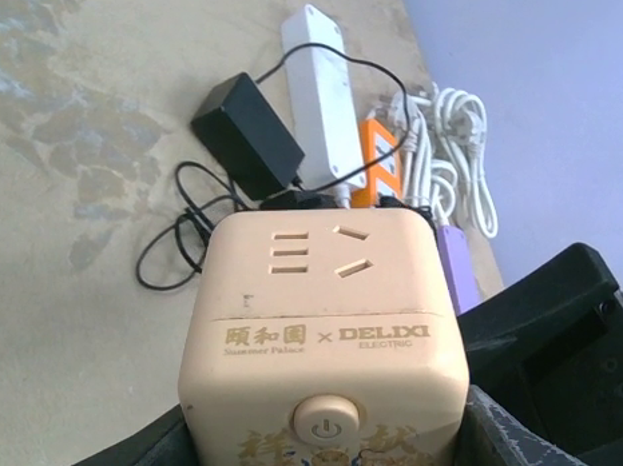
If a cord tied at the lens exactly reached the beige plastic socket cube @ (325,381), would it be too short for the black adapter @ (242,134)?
yes
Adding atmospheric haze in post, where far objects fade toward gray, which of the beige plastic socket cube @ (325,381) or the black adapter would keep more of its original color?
the beige plastic socket cube
